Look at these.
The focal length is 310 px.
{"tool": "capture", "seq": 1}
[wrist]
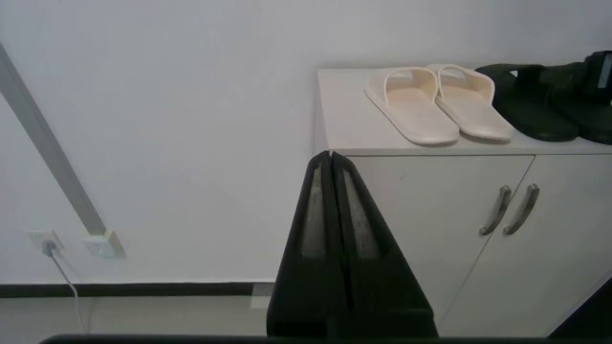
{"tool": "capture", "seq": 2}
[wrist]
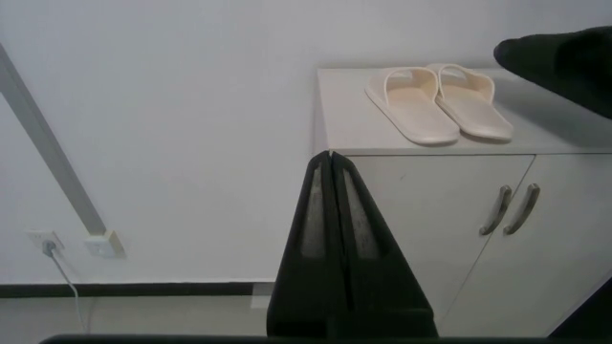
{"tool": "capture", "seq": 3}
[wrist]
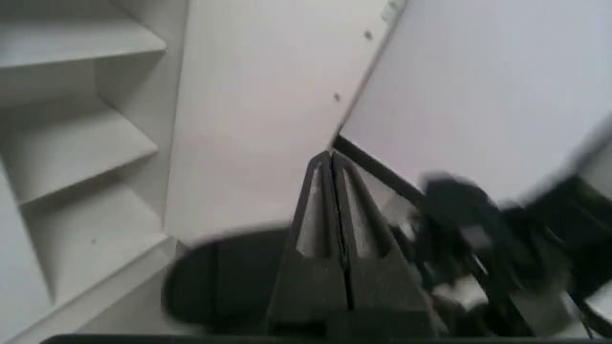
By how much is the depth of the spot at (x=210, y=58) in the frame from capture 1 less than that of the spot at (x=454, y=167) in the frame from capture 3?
64.5 cm

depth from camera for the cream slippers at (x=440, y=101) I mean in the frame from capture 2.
35.3 cm

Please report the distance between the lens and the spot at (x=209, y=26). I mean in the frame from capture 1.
44.0 cm

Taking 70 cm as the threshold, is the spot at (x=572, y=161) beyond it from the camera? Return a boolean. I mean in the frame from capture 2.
false

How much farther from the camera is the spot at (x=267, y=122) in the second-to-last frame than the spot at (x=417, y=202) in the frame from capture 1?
18.9 cm

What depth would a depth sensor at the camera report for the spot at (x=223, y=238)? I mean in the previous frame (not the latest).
69.9 cm

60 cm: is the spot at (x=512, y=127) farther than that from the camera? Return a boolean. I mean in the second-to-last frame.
false

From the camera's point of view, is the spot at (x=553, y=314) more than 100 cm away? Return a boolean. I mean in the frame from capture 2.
false

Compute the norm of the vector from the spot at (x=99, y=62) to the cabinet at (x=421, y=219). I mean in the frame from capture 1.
50.3 cm

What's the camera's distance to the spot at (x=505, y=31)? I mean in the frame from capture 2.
46.7 cm

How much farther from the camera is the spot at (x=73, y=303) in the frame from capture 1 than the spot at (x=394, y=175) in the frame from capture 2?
47.9 cm

